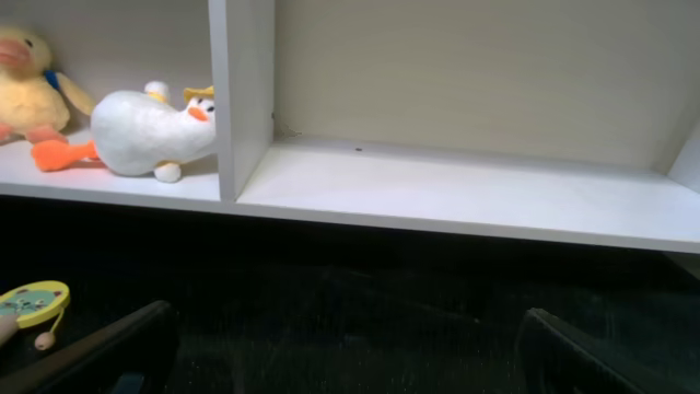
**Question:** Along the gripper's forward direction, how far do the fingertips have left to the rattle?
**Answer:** About 13.3 cm

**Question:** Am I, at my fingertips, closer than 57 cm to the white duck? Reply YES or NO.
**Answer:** YES

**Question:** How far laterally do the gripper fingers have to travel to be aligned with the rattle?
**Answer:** 25.3 cm to the left

